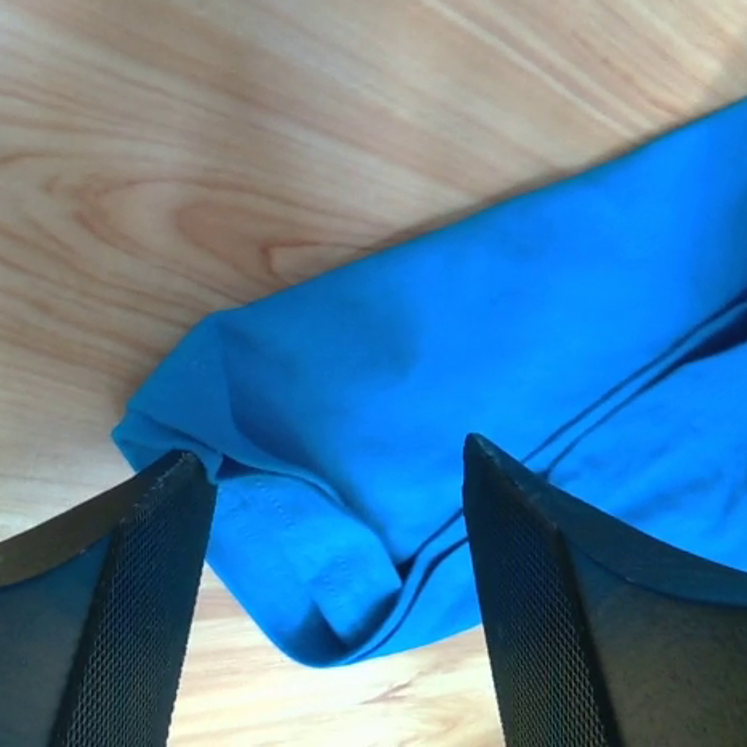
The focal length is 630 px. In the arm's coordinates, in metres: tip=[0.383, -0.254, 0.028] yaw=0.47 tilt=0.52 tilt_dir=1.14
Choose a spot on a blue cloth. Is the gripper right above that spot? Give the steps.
Blue cloth: pixel (629, 323)
Going straight down, the gripper lands at: (314, 418)
Error right in the image ~ 0.100 m
Error up in the image ~ 0.010 m
Image right, in the arm's axes = (cos(yaw), sin(yaw)) = (cos(0.47), sin(0.47)) = (0.892, 0.453)
Image up, in the arm's axes = (-sin(yaw), cos(yaw)) = (-0.453, 0.892)
Move = error right * image right + error up * image up = 0.100 * (0.892, 0.453) + 0.010 * (-0.453, 0.892) = (0.085, 0.054) m
New position = tip + move = (0.383, -0.254) + (0.085, 0.054) = (0.468, -0.200) m
Length of the move = sqrt(0.085**2 + 0.054**2) = 0.101 m
Lined up (within 0.02 m)? 0.101 >= 0.02, so no
